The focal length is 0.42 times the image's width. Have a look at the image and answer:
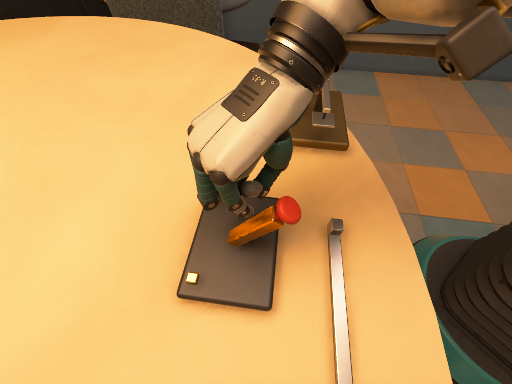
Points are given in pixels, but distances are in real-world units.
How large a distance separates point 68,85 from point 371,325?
730mm

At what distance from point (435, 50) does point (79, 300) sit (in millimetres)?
391

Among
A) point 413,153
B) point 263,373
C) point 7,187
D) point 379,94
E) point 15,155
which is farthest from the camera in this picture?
point 379,94

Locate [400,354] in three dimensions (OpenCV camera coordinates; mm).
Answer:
(150, 169, 235)

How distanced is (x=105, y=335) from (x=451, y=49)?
0.37m

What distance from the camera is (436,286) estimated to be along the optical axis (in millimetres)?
742

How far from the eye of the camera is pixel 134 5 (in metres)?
0.84

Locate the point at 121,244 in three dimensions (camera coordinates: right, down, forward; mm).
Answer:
(-178, 70, 301)

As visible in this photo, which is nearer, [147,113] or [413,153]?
[147,113]

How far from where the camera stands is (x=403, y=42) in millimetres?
135

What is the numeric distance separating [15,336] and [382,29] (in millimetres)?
2423

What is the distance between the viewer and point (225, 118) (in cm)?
17.4

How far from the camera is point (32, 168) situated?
375mm

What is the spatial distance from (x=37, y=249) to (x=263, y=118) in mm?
343

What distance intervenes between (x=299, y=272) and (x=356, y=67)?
7.445 ft

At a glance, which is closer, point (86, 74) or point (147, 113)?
point (147, 113)

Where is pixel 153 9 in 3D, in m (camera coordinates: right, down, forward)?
(-0.377, -0.672, 0.835)

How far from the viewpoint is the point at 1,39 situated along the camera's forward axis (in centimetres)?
65.1

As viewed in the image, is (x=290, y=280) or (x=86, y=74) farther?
(x=86, y=74)

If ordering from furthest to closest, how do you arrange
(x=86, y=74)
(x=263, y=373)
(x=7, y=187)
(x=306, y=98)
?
(x=86, y=74) > (x=7, y=187) > (x=263, y=373) > (x=306, y=98)

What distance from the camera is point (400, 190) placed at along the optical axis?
127.3cm

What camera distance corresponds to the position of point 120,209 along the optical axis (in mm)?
332

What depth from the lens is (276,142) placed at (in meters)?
0.18
